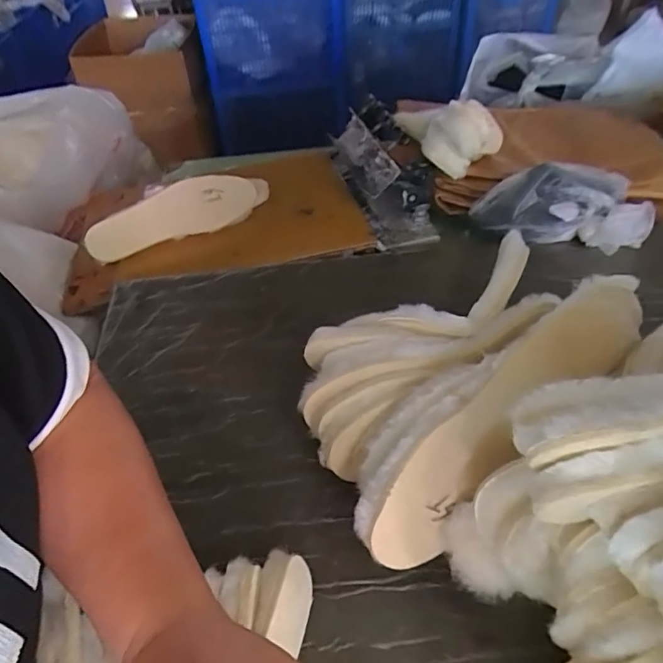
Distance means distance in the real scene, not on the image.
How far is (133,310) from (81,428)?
0.387 m

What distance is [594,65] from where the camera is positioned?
44.42 inches

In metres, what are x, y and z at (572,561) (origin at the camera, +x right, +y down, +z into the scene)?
(0.152, 0.146, 0.317)

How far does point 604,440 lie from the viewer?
27.4cm

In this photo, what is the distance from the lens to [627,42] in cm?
111.5

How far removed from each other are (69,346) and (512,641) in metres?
0.405

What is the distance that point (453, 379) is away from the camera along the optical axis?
1.462 ft

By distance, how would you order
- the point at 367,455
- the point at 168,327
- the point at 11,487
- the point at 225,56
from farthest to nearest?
the point at 225,56 > the point at 168,327 > the point at 367,455 > the point at 11,487

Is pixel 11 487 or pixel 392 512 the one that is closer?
pixel 11 487

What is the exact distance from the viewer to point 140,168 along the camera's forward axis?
1186 millimetres

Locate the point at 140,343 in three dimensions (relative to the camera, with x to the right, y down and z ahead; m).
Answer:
(-0.252, 0.016, 0.660)

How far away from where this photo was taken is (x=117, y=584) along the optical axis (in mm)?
276

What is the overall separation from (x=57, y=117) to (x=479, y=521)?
0.978 metres

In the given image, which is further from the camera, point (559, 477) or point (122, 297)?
point (122, 297)

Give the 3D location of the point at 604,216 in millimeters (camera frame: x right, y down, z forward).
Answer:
(391, -165, 716)

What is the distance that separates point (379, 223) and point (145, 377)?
1.431 feet

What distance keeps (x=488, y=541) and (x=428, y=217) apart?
1.817 ft

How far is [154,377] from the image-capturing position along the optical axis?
1.958 ft

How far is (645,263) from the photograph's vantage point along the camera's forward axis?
0.766 meters

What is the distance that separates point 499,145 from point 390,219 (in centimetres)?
29.6

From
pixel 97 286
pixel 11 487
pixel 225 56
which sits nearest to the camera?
pixel 11 487

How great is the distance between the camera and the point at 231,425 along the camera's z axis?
55.2 cm
